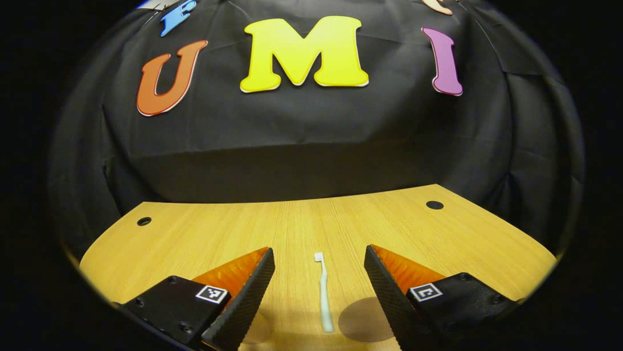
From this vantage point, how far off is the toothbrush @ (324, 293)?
~21.1 cm

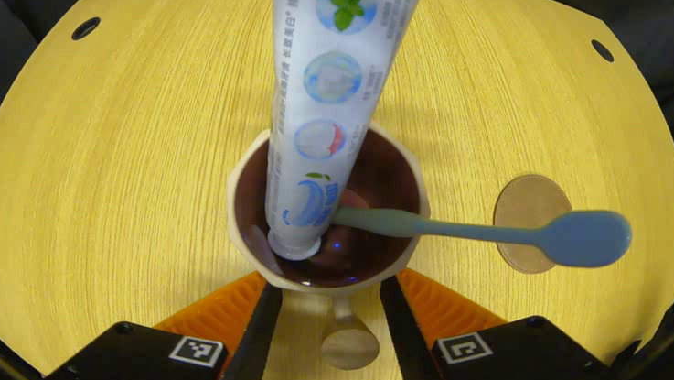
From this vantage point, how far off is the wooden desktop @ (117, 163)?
~20.4 cm

